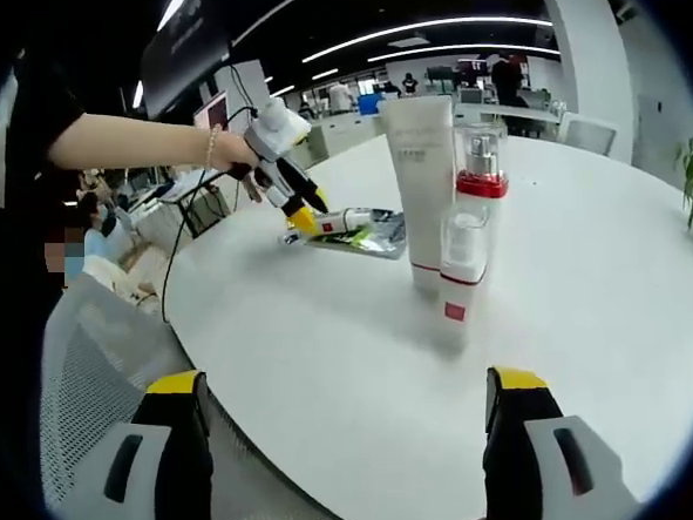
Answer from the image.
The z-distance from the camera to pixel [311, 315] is 27.0 centimeters.
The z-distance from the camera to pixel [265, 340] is 25.3 centimeters.
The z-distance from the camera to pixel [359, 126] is 249.0 centimeters.
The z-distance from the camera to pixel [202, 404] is 7.8 centimeters.
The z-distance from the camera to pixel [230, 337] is 26.7 centimeters.
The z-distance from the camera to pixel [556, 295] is 19.4 centimeters.
